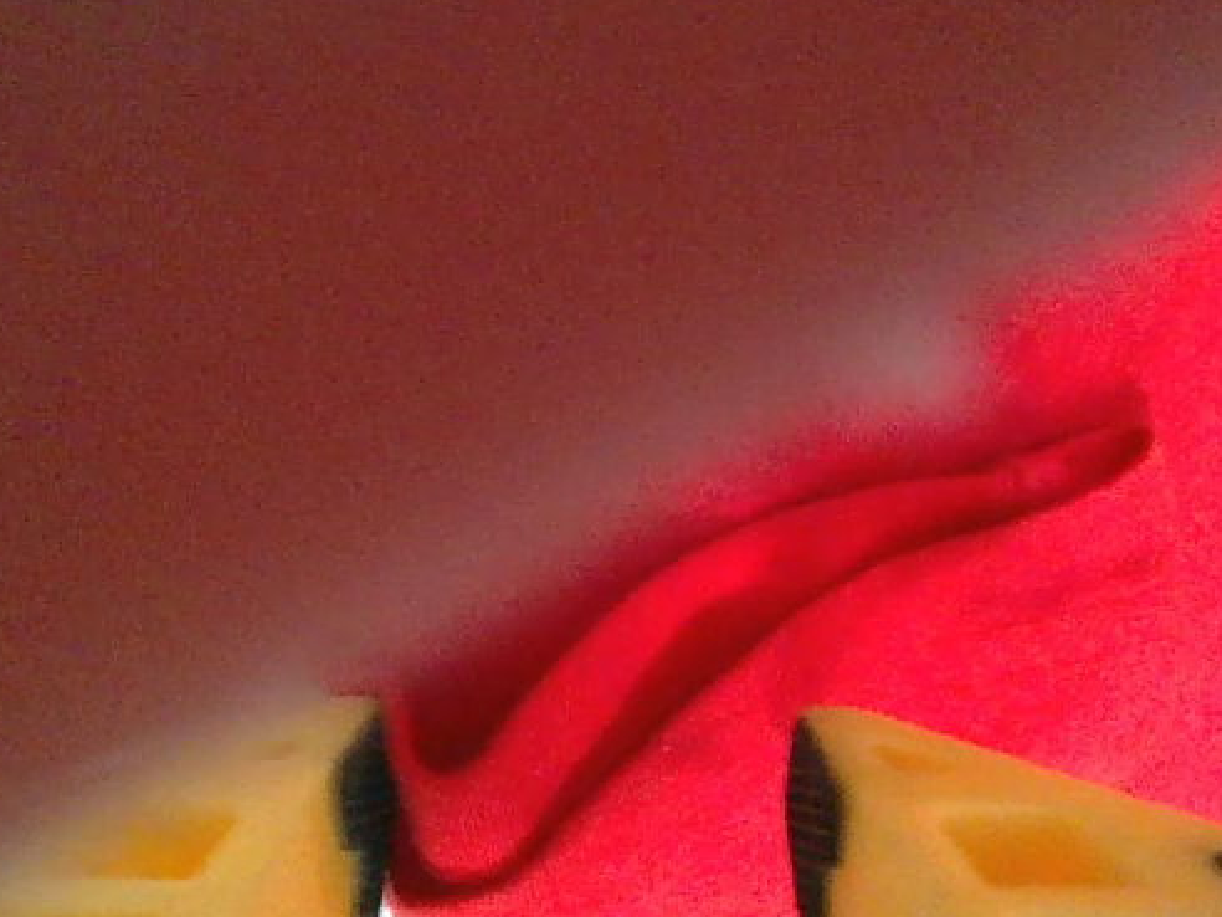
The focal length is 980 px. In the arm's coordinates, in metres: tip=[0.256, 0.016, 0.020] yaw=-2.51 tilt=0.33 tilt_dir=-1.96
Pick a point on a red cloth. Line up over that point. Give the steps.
Red cloth: pixel (1176, 632)
Spot straight below the gripper: (565, 694)
Offset right in the picture: about 0.077 m
Offset up in the picture: about -0.002 m
Picture right, in the arm's axes = (cos(yaw), sin(yaw)) = (cos(-2.51), sin(-2.51)) = (-0.807, -0.590)
Picture up, in the arm's axes = (-sin(yaw), cos(yaw)) = (0.590, -0.807)
Move = offset right * picture right + offset up * picture up = 0.077 * (-0.807, -0.590) + (-0.002) * (0.590, -0.807) = (-0.063, -0.044) m
Target = tip + move = (0.256, 0.016) + (-0.063, -0.044) = (0.193, -0.028) m
Distance to move = sqrt((-0.063)^2 + (-0.044)^2) = 0.077 m
Lined up to begin with (within 0.02 m)? 0.077 >= 0.02, so no
